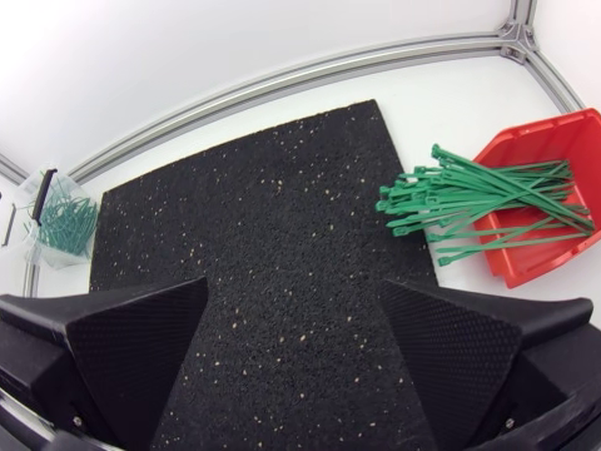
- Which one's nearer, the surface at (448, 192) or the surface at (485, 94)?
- The surface at (448, 192)
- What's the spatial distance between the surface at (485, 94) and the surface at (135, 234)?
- 0.666 m
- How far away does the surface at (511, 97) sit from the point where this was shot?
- 0.358 m
